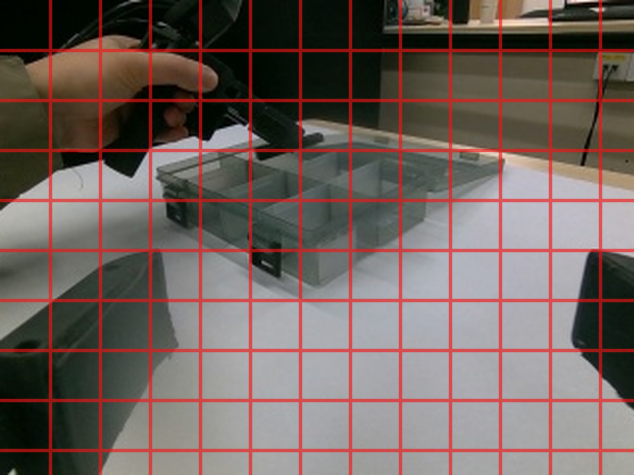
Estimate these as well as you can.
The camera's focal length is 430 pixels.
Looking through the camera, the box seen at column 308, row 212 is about 31 cm away.
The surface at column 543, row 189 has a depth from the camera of 38 cm.
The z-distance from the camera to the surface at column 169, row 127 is 34 cm.
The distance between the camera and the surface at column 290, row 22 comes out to 108 cm.
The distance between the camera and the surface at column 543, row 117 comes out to 140 cm.
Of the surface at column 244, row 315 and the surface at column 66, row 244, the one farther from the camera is the surface at column 66, row 244.
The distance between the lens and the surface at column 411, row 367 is 21 cm.
